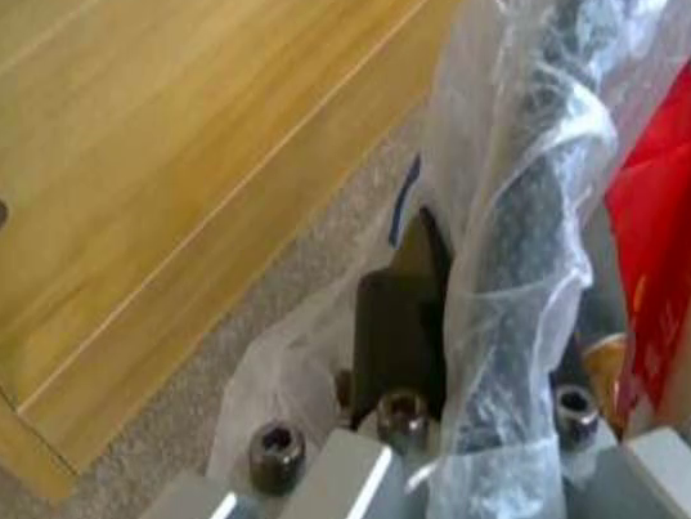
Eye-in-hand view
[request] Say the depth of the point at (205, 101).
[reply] 32.9 centimetres
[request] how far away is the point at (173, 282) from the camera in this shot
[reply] 31.2 centimetres
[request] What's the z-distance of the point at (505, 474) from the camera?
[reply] 9.2 centimetres
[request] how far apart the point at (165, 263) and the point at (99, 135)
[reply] 6.2 centimetres
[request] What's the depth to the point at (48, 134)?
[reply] 31.5 centimetres
